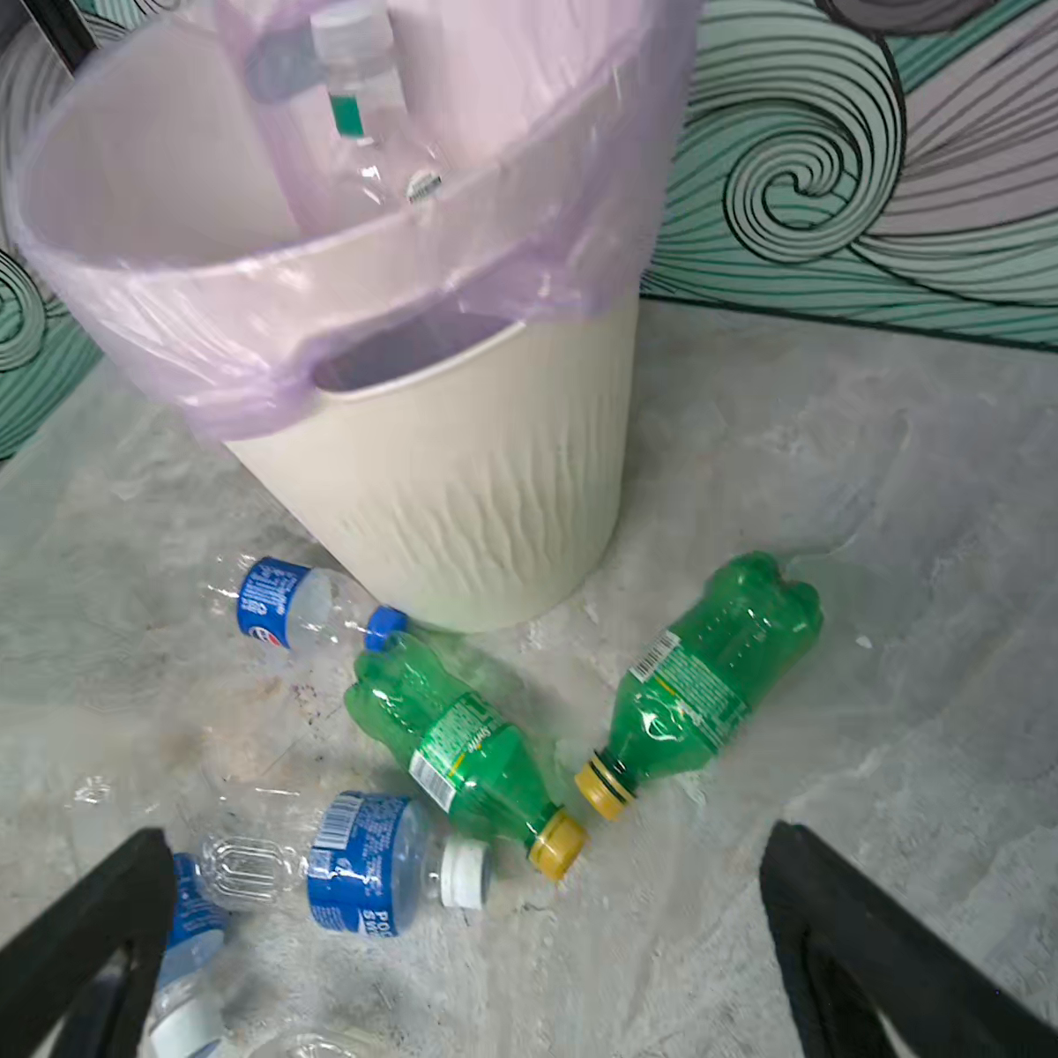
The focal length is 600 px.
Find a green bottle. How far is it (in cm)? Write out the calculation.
Position in the image: (733, 644)
Opposite edges: (593, 804), (787, 581)
Span in pixels = √((787 − 593)² + (804 − 581)²) = 296 px
Actual span ≈ 15.4 cm
Depth = focal length × actual span ÷ span in pixels = 600 × 15.4 ÷ 296 = 31.2 cm
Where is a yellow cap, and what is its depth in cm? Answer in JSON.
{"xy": [562, 839], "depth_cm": 30.2}
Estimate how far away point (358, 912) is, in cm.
29.8
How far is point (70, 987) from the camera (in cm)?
7.1
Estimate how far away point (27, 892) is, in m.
0.399
